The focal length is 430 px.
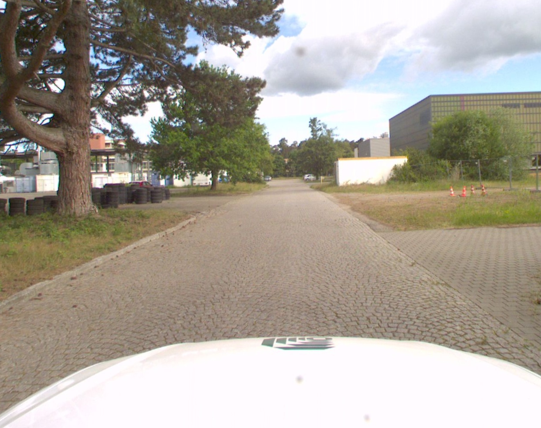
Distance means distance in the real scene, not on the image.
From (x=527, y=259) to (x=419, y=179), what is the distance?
99.3 feet

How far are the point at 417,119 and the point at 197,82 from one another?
46080mm

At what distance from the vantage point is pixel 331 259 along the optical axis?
303 inches

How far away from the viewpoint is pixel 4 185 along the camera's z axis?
76537 millimetres

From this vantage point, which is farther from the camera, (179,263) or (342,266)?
(179,263)

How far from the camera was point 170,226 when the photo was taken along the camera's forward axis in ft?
44.6

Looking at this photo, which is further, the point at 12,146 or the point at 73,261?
the point at 12,146

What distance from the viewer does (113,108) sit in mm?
17745

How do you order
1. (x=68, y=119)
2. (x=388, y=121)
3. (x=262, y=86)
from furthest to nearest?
(x=388, y=121) > (x=262, y=86) > (x=68, y=119)

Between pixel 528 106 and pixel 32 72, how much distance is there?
55.3 metres

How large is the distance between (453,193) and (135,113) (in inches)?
711

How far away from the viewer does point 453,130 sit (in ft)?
121

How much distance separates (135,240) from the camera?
10771 mm

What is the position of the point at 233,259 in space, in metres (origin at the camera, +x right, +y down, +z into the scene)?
(-0.65, 0.81, 8.05)

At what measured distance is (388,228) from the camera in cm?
1168

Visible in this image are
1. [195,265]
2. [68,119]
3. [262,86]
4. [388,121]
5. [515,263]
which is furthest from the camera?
[388,121]

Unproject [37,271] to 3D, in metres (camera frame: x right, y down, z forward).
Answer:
(-3.71, 0.88, 7.22)

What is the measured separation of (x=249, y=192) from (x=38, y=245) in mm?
30480

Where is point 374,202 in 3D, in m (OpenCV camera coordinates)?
(5.27, -0.62, 21.54)

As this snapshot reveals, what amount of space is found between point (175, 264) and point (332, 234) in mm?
4498

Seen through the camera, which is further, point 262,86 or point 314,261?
point 262,86

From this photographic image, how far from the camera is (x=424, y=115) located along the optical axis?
176 ft

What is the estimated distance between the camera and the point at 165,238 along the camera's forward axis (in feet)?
38.6
